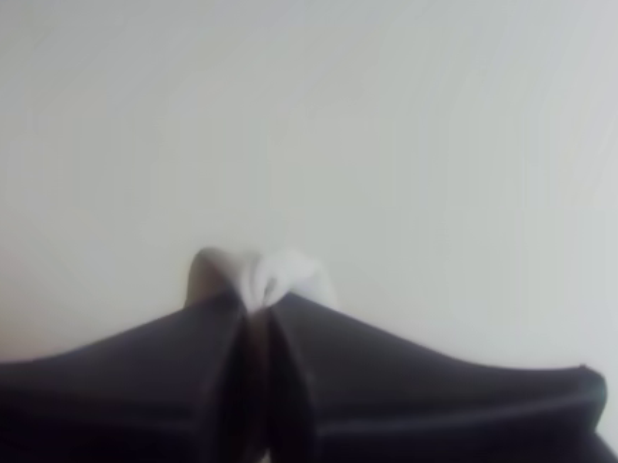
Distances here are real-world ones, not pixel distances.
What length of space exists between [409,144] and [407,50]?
11.5cm

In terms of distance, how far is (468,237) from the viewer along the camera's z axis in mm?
487

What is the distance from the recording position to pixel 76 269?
0.589 metres

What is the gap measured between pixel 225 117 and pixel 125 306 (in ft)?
0.856

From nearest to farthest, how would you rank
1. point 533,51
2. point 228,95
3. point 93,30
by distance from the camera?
point 533,51
point 228,95
point 93,30

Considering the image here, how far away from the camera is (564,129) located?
47.8 centimetres

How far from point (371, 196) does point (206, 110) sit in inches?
9.05

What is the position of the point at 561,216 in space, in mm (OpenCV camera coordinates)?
(268, -9, 468)

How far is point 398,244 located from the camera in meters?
0.501

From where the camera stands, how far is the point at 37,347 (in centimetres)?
58.7

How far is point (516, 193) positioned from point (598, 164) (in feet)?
0.348

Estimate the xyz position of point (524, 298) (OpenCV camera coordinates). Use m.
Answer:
(0.222, 0.074, 0.466)

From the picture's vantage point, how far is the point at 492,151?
493mm

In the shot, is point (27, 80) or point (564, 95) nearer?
point (564, 95)

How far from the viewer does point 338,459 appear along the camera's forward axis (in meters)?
0.041

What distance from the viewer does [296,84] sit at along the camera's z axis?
55.4 centimetres

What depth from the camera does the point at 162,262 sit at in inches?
22.00

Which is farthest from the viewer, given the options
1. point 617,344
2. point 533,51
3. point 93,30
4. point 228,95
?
point 93,30

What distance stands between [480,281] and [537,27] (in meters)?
0.302

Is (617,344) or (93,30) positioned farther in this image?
(93,30)

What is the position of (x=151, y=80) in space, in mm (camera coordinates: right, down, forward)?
(-209, -200, 604)

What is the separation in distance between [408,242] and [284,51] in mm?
271

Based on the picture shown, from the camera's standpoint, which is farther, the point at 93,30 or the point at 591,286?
the point at 93,30
